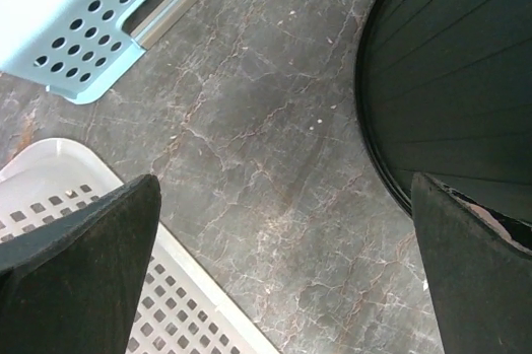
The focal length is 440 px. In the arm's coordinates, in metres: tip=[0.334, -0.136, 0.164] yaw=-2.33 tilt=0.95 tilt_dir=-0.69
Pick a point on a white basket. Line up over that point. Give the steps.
White basket: pixel (194, 333)
Where the gripper would land: (306, 170)
Error right in the image ≈ -0.068 m
Error up in the image ≈ -0.099 m
Image right, in the arm's axes = (cos(yaw), sin(yaw)) = (cos(-2.33), sin(-2.33)) = (-0.688, -0.725)
Image up, in the arm's axes = (-sin(yaw), cos(yaw)) = (0.725, -0.688)
Move = error right × image right + error up × image up = -0.068 × (-0.688, -0.725) + (-0.099) × (0.725, -0.688) = (-0.025, 0.117) m
Target = tip + move = (0.334, -0.136) + (-0.025, 0.117) = (0.309, -0.019) m
Distance to move = √((-0.025)² + 0.117²) = 0.120 m
Already lined up (within 0.02 m)? 0.120 ≥ 0.02, so no
